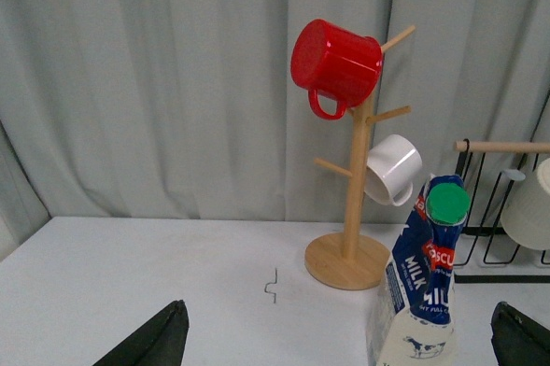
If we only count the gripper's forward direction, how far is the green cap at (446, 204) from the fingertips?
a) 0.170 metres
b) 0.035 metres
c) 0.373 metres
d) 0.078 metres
a
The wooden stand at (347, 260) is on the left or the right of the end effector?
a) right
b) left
a
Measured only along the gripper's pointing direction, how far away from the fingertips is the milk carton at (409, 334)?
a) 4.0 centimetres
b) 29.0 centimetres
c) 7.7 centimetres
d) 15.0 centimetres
d
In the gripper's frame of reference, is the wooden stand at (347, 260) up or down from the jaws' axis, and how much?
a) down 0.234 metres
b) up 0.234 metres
a
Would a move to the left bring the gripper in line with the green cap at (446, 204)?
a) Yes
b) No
b
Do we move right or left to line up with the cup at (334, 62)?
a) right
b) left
a
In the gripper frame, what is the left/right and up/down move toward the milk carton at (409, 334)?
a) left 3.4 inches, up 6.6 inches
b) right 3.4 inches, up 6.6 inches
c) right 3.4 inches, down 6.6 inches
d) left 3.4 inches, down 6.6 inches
c
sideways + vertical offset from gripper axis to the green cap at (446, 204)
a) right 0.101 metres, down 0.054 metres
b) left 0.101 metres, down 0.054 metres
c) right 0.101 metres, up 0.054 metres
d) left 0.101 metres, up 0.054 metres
a
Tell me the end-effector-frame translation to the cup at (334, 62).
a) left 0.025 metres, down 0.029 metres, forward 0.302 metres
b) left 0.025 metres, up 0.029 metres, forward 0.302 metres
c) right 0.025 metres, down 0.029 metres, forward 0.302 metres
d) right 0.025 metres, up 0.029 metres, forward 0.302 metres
d
